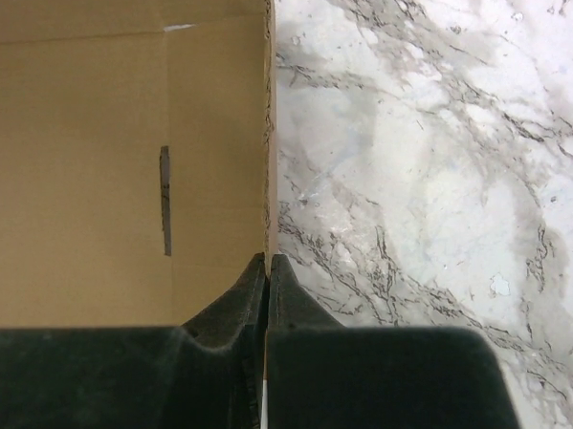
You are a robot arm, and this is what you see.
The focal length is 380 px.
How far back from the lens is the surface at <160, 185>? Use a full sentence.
Relative to the camera, the surface at <160, 185> sits at a depth of 22.4 cm.
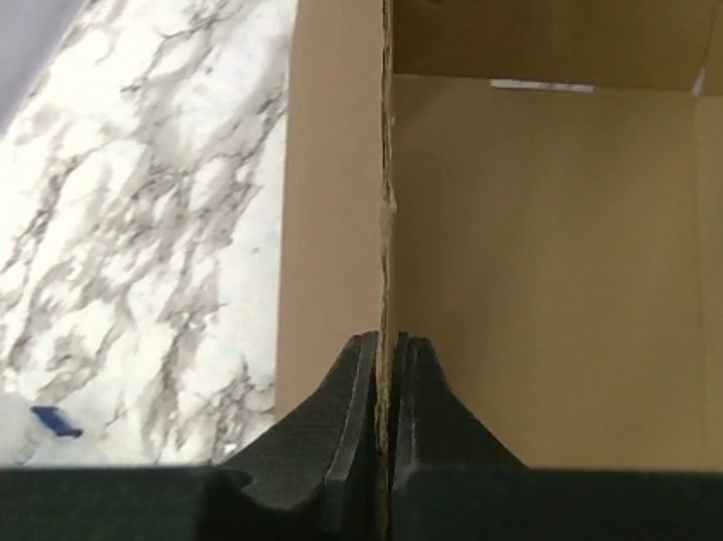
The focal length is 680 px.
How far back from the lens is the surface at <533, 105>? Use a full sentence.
Relative to the camera, the surface at <533, 105> sits at a depth of 36.9 cm.
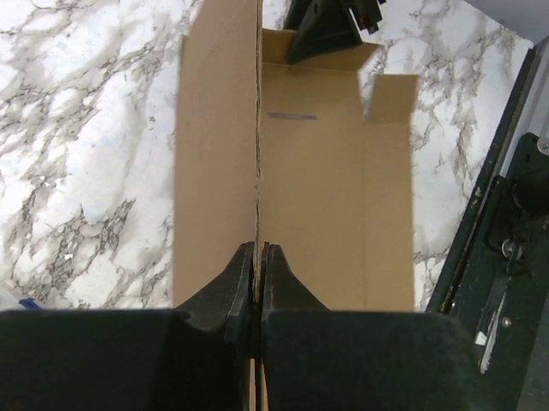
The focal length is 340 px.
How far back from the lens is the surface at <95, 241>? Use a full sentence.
Relative to the camera, the surface at <95, 241> sits at a depth of 37.1 cm.
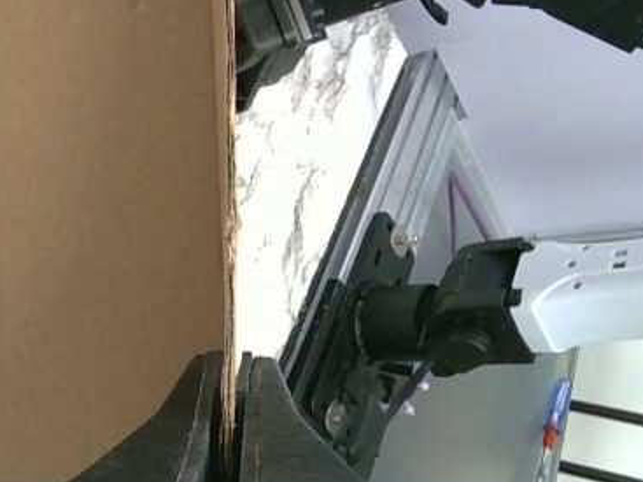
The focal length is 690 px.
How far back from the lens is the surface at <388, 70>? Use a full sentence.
Relative to the camera, the surface at <388, 70> sits at a depth of 65.8 cm.
